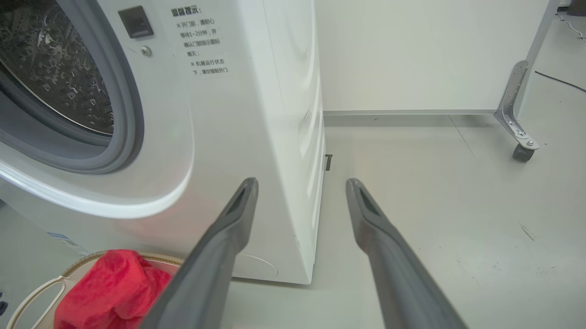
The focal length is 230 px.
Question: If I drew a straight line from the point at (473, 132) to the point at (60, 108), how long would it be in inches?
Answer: 42.8 in

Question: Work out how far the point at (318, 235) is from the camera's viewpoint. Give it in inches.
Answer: 21.1 in

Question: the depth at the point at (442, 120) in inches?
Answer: 32.3 in

